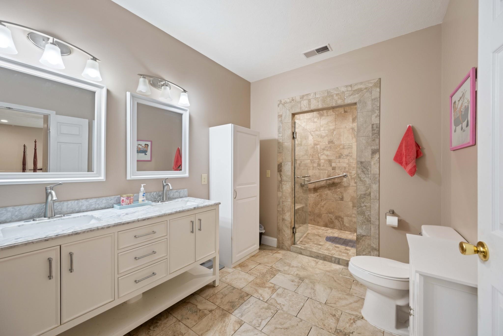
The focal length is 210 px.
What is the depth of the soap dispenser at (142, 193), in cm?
194.3
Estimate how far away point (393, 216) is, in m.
2.268
